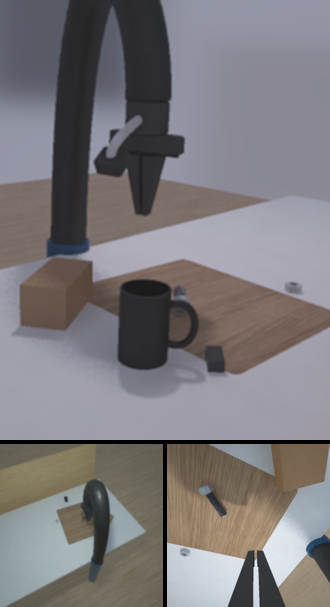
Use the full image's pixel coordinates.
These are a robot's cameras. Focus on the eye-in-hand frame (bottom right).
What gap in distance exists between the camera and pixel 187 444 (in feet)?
0.573

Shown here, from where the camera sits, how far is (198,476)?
202 millimetres

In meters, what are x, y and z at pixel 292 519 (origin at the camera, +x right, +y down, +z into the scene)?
(0.126, -0.019, 0.244)

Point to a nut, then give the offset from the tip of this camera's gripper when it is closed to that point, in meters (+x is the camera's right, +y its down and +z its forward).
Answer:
(185, 551), offset (-0.216, 0.044, 0.186)

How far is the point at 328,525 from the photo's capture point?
0.250 metres

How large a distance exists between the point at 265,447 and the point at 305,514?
18.7 cm

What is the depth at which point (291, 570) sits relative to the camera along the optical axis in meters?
0.383

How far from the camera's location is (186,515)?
0.256 metres

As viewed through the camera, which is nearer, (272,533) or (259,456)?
(259,456)

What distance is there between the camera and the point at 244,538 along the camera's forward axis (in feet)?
0.958

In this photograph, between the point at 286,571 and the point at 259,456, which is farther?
the point at 286,571

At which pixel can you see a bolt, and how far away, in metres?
(212, 498), 0.205 metres

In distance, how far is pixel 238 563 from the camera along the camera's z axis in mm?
364

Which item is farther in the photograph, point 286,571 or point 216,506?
point 286,571

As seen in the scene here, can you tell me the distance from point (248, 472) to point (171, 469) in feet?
0.510

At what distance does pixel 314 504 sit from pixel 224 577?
0.455 metres

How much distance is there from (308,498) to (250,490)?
147 millimetres

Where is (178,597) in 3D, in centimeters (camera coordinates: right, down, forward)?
(-39.3, 41.0, 55.0)

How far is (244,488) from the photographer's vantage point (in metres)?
0.209
